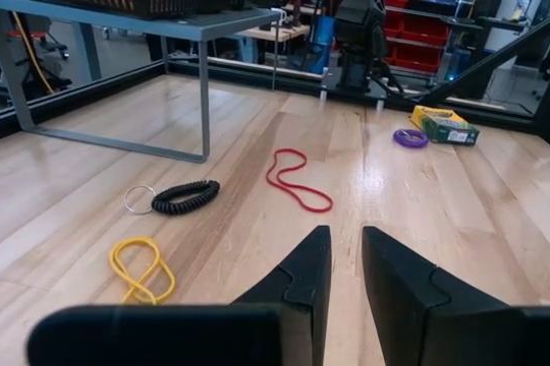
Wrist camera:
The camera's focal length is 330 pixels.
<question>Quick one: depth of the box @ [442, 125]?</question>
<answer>It's roughly 0.499 meters from the lens.</answer>
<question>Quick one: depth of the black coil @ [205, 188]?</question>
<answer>It's roughly 0.309 meters from the lens.</answer>
